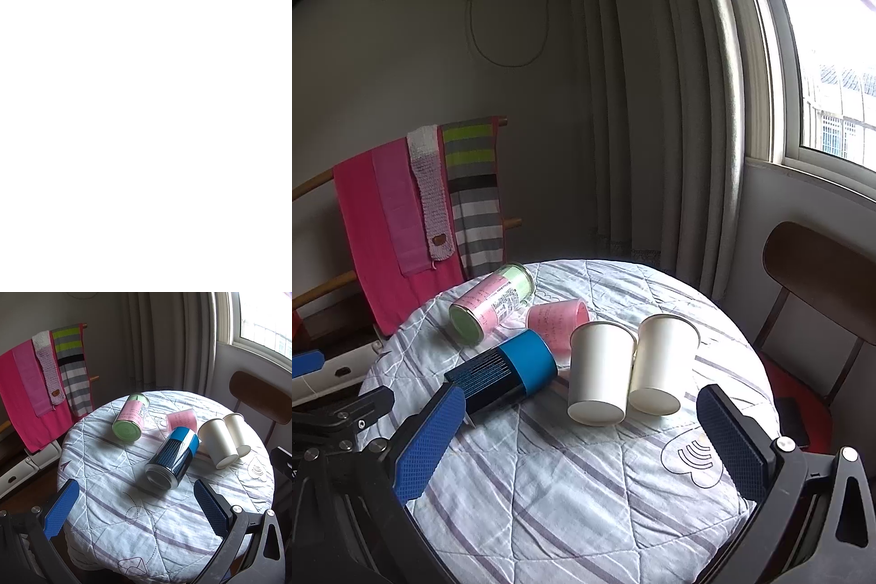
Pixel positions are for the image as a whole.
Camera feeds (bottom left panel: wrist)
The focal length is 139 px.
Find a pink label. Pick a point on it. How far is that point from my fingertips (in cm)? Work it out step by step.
Where the fingertips would meet: at (135, 476), depth ≈ 13.1 cm
Pink label: at (132, 416), depth ≈ 29.0 cm
Forward = object depth - fingertip depth = 29.0 - 13.1 = 15.9 cm
Right of the fingertips ≈ -0.7 cm
Down from the fingertips ≈ -8.3 cm
Distance = sqrt(forward^2 + right^2 + down^2) = sqrt(15.9^2 + (-0.7)^2 + (-8.3)^2) = 17.9 cm
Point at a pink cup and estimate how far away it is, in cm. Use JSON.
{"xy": [181, 420], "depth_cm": 28.8}
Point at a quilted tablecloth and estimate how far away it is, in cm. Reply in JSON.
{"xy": [138, 527], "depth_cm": 18.2}
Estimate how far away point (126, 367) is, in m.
1.260
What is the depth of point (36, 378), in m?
0.675
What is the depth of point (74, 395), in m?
0.906
